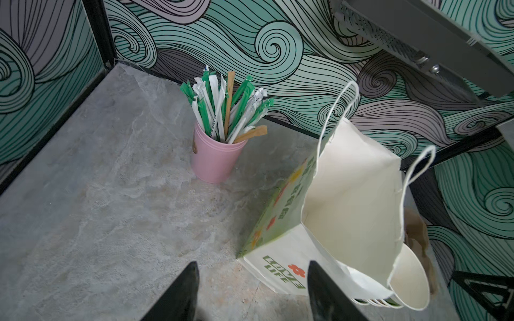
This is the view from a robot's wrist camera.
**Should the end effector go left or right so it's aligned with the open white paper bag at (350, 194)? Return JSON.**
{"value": "right"}

